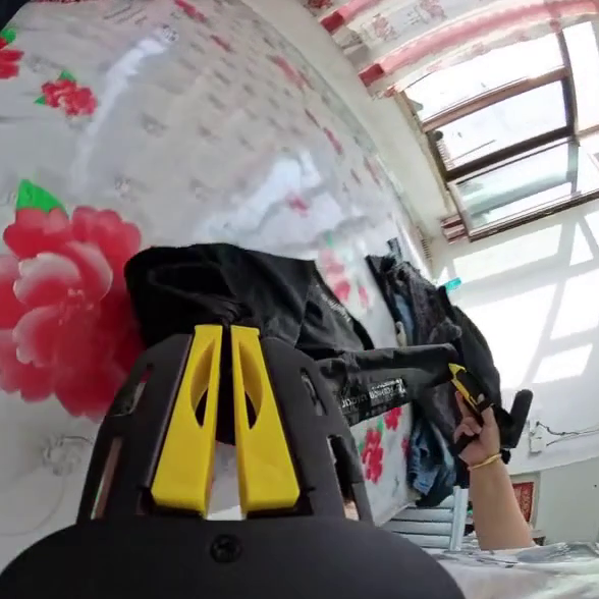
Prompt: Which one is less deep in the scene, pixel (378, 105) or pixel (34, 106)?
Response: pixel (34, 106)

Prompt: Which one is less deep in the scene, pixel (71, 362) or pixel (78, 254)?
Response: pixel (71, 362)

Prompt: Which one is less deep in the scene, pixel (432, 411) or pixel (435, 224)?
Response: pixel (432, 411)

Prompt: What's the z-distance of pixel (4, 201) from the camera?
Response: 15 cm

